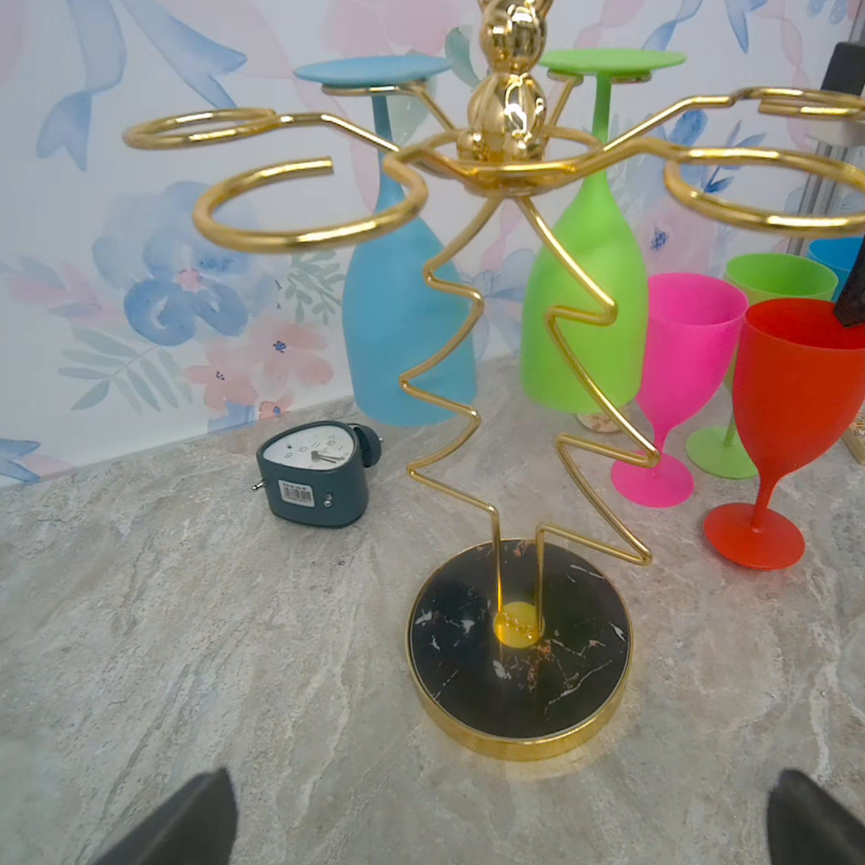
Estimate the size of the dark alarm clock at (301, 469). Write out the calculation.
Actual span ≈ 8.9 cm
Edge pixels: (257, 462), (367, 481)
Span in pixels = sqrt((367 - 257)^2 + (481 - 462)^2) = 112 px
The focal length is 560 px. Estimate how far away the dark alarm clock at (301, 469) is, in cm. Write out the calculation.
Depth = focal length * actual span / span in pixels = 560 * 8.9 / 112 = 44.5 cm
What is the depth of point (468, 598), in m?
0.40
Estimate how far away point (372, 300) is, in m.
0.31
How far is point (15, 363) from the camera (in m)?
0.50
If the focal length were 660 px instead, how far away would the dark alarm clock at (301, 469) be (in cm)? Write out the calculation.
Depth = focal length * actual span / span in pixels = 660 * 8.9 / 112 = 52.4 cm
